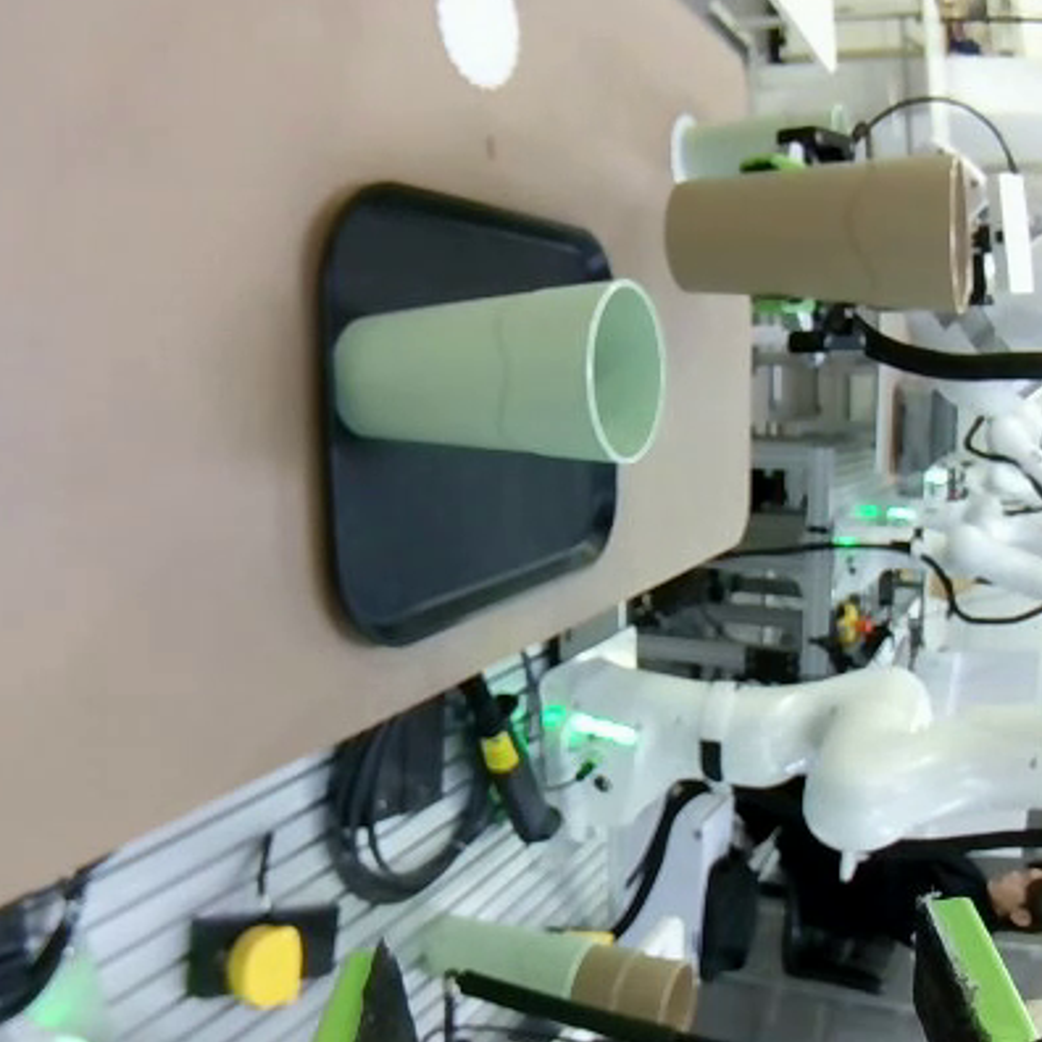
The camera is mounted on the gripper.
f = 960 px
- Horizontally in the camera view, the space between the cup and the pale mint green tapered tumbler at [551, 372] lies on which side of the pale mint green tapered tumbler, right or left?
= right
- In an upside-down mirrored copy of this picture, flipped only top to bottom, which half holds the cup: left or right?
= right
